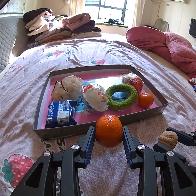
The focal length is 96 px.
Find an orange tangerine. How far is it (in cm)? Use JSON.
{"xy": [108, 130], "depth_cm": 10.1}
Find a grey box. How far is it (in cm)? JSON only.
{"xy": [61, 134], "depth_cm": 15.2}
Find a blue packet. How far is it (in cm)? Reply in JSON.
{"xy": [61, 113], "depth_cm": 16.4}
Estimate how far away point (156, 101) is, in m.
0.245
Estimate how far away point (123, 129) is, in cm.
10.9
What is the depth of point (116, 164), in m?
0.136
